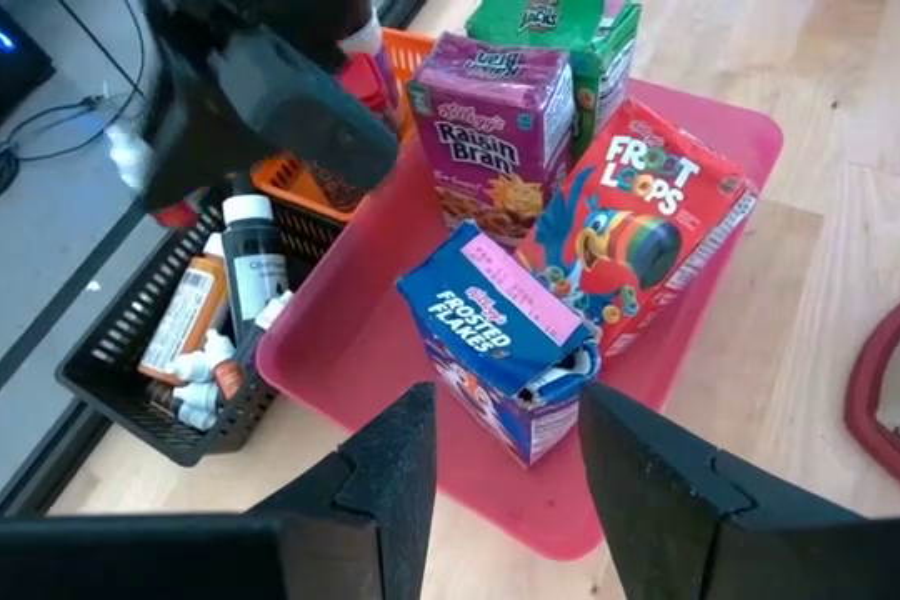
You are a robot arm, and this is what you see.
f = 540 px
is the gripper right of the green carton near <589, 27>
Answer yes or no. Answer: No
With 0.47 m more along my pointing direction, would I still be short of the green carton near <589, 27>? Answer yes or no. Answer: No
Would a 0.09 m advance of the TCP along its approach vector fall short of the black basket near <100, 375>? Answer yes or no. Answer: Yes
Range to the pink-purple carton near <492, 105>? Answer: 0.247 m
In this image, is the blue carton near <510, 347> less than 0.06 m from the tips of the fingers? Answer yes or no. Answer: No
